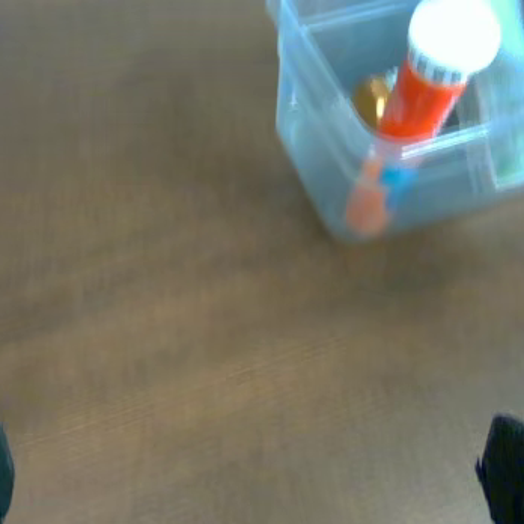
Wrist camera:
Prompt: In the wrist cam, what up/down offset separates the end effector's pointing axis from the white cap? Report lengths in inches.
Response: Up: 2.9 inches

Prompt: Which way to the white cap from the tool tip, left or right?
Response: Right

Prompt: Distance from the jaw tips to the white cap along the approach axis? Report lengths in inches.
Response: 5.4 inches

